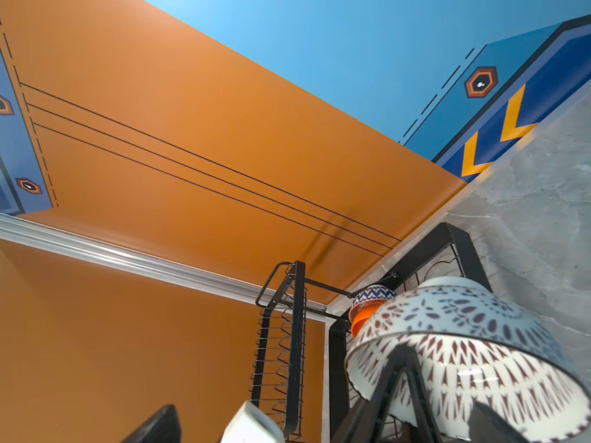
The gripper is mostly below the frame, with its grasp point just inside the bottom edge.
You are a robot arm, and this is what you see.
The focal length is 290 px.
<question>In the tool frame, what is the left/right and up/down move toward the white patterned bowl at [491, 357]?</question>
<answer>right by 4.1 inches, down by 1.9 inches</answer>
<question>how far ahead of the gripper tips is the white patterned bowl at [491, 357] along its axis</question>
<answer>2.8 inches</answer>
